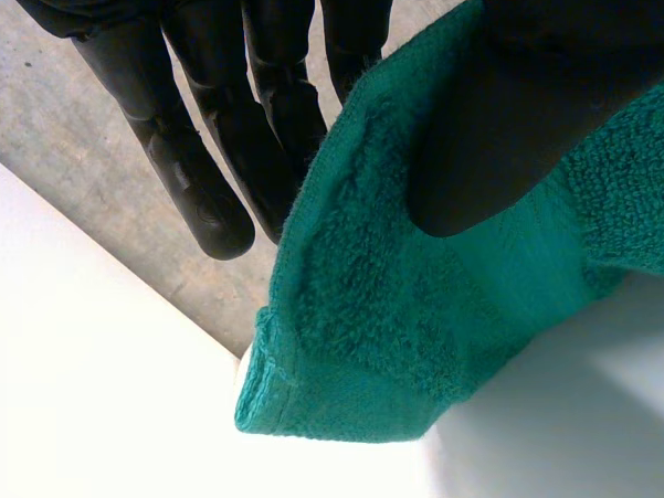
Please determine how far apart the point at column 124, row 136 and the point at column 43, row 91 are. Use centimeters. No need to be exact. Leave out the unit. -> 11
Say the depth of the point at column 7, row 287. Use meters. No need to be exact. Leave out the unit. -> 0.42
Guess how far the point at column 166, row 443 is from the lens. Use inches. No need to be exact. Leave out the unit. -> 16
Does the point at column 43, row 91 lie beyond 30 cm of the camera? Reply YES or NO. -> YES
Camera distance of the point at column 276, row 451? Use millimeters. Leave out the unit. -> 365
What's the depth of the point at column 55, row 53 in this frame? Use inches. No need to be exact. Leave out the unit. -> 22
